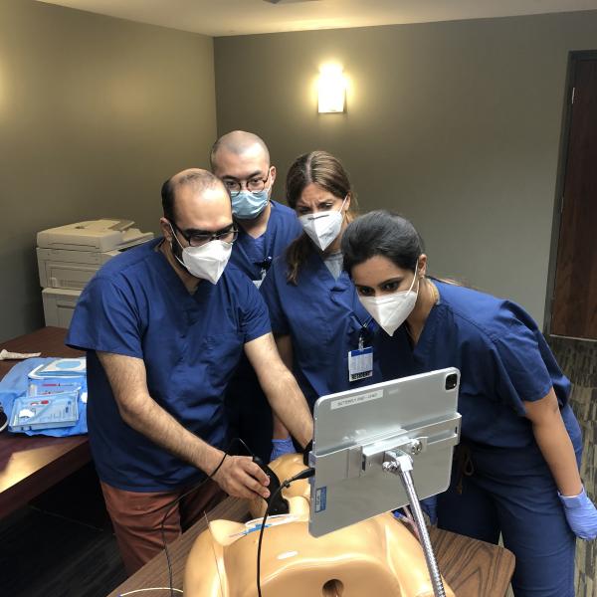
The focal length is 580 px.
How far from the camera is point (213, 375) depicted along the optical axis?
1.45 m

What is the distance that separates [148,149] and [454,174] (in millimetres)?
2172

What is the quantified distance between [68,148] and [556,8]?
3.00 meters

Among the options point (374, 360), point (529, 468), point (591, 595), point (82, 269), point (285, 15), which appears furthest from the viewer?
point (285, 15)

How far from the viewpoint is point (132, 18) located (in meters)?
3.69

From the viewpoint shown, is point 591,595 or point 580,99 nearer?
point 591,595

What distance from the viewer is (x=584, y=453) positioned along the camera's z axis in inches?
111

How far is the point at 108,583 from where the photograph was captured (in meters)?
2.04

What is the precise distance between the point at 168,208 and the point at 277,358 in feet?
1.54

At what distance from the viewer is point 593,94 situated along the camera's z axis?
370 cm

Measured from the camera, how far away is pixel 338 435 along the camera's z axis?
71cm

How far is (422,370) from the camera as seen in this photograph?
1328 millimetres

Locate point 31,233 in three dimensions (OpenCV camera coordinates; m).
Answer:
(-1.52, -0.37, 3.28)

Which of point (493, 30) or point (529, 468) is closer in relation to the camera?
point (529, 468)

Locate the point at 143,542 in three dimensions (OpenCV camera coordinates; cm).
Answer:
(-39, 61, 143)

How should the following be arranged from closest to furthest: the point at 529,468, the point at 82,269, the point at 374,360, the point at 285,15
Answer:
the point at 529,468 < the point at 374,360 < the point at 82,269 < the point at 285,15

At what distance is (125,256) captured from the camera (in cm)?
141

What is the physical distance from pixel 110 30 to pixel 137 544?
3.26 meters

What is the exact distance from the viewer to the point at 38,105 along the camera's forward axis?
10.5ft

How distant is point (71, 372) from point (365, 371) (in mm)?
997

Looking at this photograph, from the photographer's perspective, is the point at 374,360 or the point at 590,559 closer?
the point at 374,360

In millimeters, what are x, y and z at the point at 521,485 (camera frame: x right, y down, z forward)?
(495, 414, 1277)

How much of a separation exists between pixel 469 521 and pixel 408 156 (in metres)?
3.20
